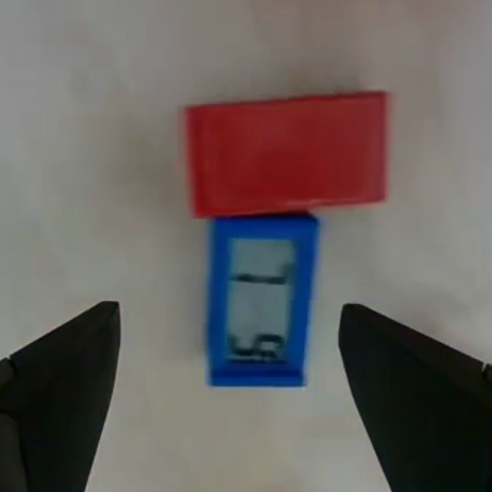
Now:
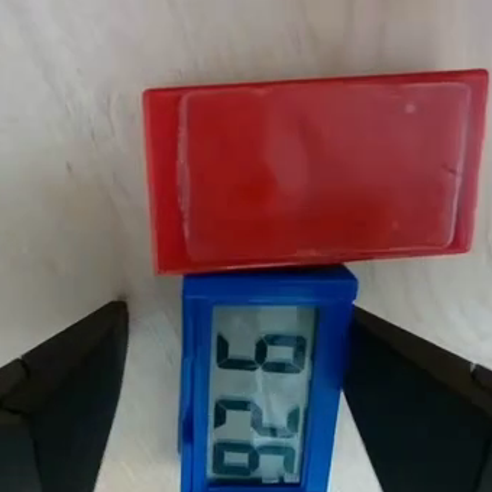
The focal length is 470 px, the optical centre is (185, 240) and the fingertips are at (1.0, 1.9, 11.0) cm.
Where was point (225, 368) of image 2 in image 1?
[237, 281]
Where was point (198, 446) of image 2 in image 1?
[219, 335]
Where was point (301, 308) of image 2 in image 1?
[284, 241]
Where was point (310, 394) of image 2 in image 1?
[291, 298]
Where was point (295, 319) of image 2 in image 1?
[281, 247]
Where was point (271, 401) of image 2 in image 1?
[266, 304]
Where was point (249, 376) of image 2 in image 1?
[252, 287]
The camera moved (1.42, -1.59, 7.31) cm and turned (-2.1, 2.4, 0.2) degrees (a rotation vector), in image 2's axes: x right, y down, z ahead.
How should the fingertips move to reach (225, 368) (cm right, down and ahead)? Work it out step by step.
Same point in image 1: (237, 281)
Lens distortion: small
Corrected for the turn = (237, 281) rotated by (2.1, -2.4, -0.2) degrees = (217, 263)
Parallax in y = 263 − 368 = -105 px
Pixels from centre = 263 − 240 = 23 px
Depth = (focal length × move down − pixels from centre × move ahead) ÷ parallax = (470 × (-1.59) − 23 × 7.31) ÷ (-105) = (-747.3 − 168.13) ÷ (-105) = -915.43 ÷ (-105) = 8.7 cm
Right of the camera = (x − centre x) × depth ÷ focal length = (225 − 185) × 8.7 ÷ 470 = 0.7 cm
Down from the camera = (y − centre y) × depth ÷ focal length = (368 − 240) × 8.7 ÷ 470 = 2.4 cm
From the fingertips = (right, down, depth) − fingertips = (0.7, 2.4, 8.7) − (1.0, 1.9, 11.0) = (-0.3, 0.5, -2.3) cm
Between the fingers? yes
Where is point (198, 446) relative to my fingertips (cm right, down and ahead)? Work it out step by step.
Same point in image 1: (219, 335)
Lens distortion: small
Corrected for the turn = (219, 335) rotated by (2.1, -2.4, -0.2) degrees = (199, 317)
Parallax in y = 317 − 446 = -129 px
Pixels from centre = 317 − 240 = 77 px
Depth = (focal length × move down − pixels from centre × move ahead) ÷ parallax = (470 × (-1.59) − 77 × 7.31) ÷ (-129) = (-747.3 − 562.87) ÷ (-129) = -1310.17 ÷ (-129) = 10.2 cm
Right of the camera = (x − centre x) × depth ÷ focal length = (198 − 185) × 10.2 ÷ 470 = 0.3 cm
Down from the camera = (y − centre y) × depth ÷ focal length = (446 − 240) × 10.2 ÷ 470 = 4.5 cm
From the fingertips = (right, down, depth) − fingertips = (0.3, 4.5, 10.2) − (1.0, 1.9, 11.0) = (-0.7, 2.6, -0.8) cm
Between the fingers? no
